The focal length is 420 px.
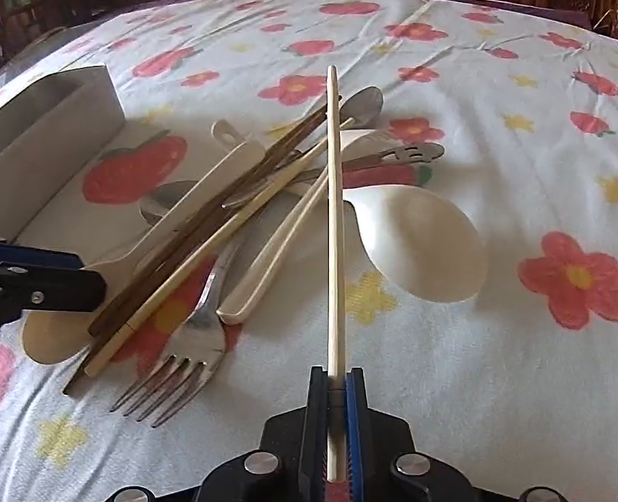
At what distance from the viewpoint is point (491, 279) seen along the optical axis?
16.6cm

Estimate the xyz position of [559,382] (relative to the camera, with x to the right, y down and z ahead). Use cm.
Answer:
(9.3, 4.8, 13.0)

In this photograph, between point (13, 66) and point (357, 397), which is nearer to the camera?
point (357, 397)

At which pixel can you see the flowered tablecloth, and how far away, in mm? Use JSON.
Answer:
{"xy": [610, 365], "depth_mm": 129}

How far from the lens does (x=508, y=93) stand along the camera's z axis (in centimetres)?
28.1

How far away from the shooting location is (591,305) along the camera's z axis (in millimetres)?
149

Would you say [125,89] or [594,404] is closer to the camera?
[594,404]

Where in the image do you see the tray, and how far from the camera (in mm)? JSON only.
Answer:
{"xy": [68, 141], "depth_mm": 262}

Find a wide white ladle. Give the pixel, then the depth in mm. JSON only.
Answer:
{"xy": [427, 243], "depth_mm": 158}

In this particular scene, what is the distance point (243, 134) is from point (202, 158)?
0.033 m

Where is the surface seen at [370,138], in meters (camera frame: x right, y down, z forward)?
(0.032, -0.060, 0.215)

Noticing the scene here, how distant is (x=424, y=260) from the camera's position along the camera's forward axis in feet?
0.514

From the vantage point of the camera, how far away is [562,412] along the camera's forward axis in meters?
0.121

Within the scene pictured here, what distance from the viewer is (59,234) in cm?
23.0

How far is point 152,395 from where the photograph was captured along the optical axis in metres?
0.149

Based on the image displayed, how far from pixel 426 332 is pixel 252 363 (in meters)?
0.068

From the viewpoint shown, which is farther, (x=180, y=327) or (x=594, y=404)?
(x=180, y=327)

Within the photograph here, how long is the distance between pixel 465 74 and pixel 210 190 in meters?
0.235

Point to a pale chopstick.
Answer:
(334, 229)

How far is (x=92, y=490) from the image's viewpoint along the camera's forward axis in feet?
0.402

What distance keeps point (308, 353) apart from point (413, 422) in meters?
0.048
